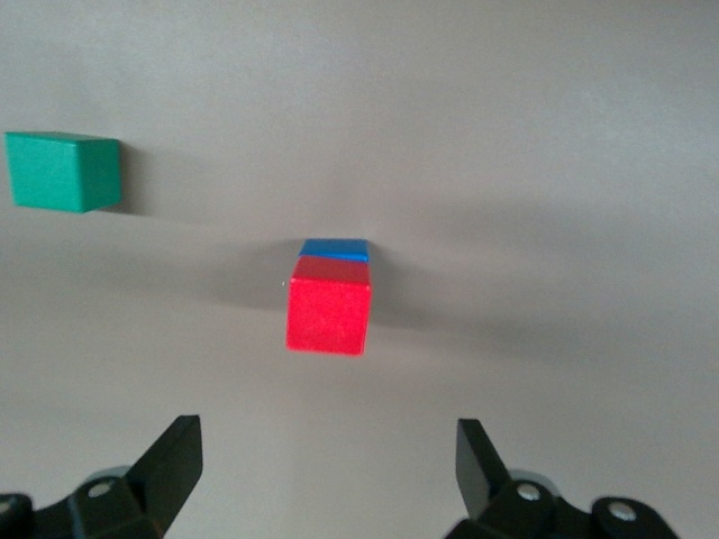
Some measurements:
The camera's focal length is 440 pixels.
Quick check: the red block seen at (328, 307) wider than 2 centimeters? yes
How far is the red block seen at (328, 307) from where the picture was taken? It's about 10.7 inches away.
